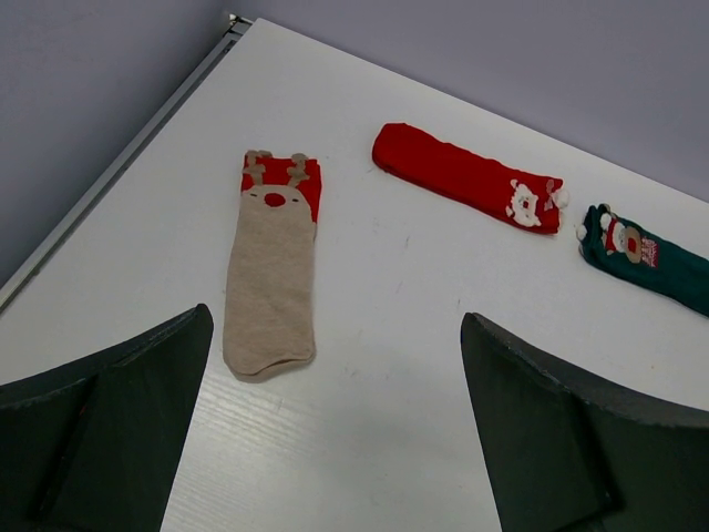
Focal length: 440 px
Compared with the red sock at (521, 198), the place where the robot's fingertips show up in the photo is lower.
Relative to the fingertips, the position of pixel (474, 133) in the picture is higher.
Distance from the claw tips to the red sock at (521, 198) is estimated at 438 millimeters.
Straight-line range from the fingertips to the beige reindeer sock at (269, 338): 245 millimeters.
